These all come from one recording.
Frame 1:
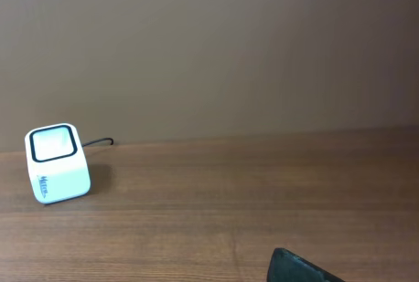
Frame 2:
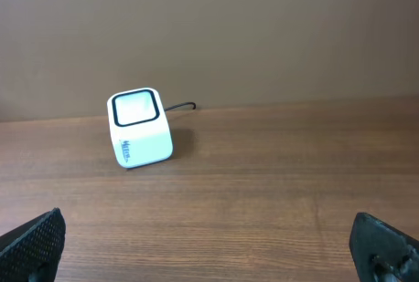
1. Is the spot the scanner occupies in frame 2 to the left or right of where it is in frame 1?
Right
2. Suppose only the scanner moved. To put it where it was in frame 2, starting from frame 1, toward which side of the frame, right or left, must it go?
Right
